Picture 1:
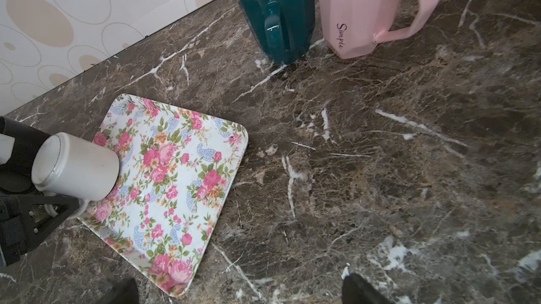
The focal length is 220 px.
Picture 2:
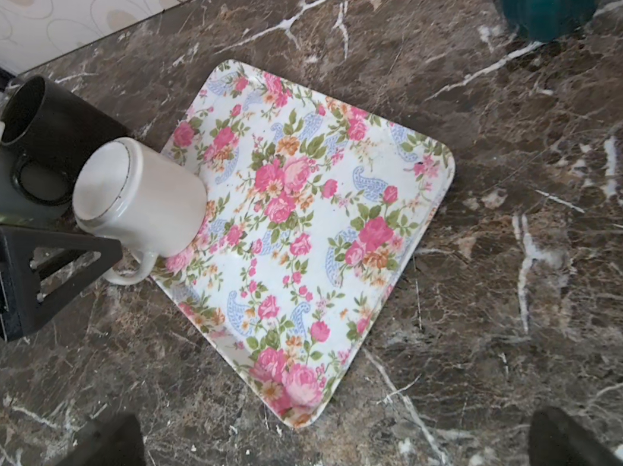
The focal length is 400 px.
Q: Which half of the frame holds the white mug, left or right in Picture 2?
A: Left
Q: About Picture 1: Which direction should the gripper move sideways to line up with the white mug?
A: Left
